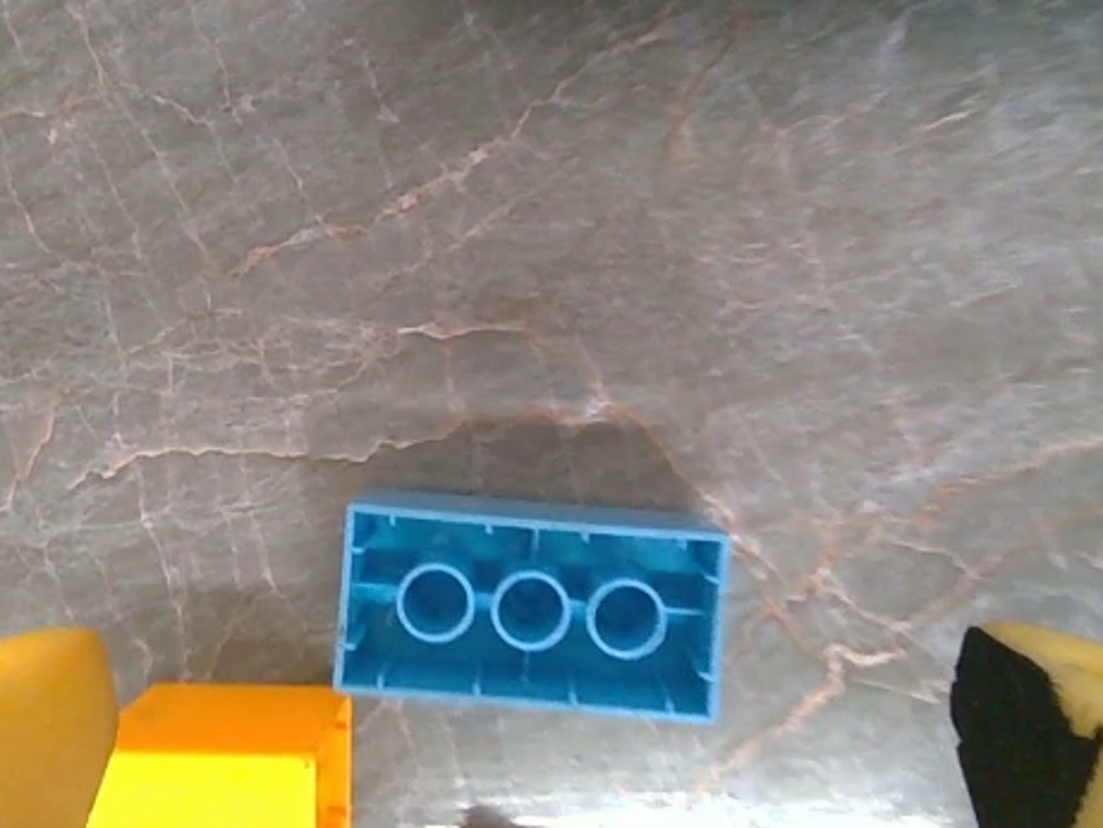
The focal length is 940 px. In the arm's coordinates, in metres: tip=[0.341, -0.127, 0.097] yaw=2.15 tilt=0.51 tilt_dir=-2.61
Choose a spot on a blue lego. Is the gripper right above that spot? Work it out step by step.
Blue lego: at (496, 601)
Going straight down, the gripper lands at: (513, 553)
Offset right in the picture ~ -0.002 m
Offset up in the picture ~ -0.007 m
Picture right, in the arm's axes = (cos(yaw), sin(yaw)) = (cos(2.15), sin(2.15)) = (-0.547, 0.837)
Picture up, in the arm's axes = (-sin(yaw), cos(yaw)) = (-0.837, -0.547)
Move = offset right * picture right + offset up * picture up = -0.002 * (-0.547, 0.837) + (-0.007) * (-0.837, -0.547) = (0.007, 0.002) m
New position = tip + move = (0.341, -0.127) + (0.007, 0.002) = (0.348, -0.125) m
Distance to move = sqrt(0.007**2 + 0.002**2) = 0.007 m
Lined up (within 0.02 m)? 0.007 < 0.02, so yes
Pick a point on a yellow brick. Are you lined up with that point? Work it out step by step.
Yellow brick: at (223, 795)
Going straight down, the gripper lands at: (513, 553)
Offset right in the picture ~ -0.045 m
Offset up in the picture ~ -0.035 m
Picture right, in the arm's axes = (cos(yaw), sin(yaw)) = (cos(2.15), sin(2.15)) = (-0.547, 0.837)
Picture up, in the arm's axes = (-sin(yaw), cos(yaw)) = (-0.837, -0.547)
Move = offset right * picture right + offset up * picture up = -0.045 * (-0.547, 0.837) + (-0.035) * (-0.837, -0.547) = (0.054, -0.019) m
New position = tip + move = (0.341, -0.127) + (0.054, -0.019) = (0.395, -0.146) m
Distance to move = sqrt(0.054**2 + (-0.019)**2) = 0.057 m
Lined up (within 0.02 m)? 0.057 >= 0.02, so no
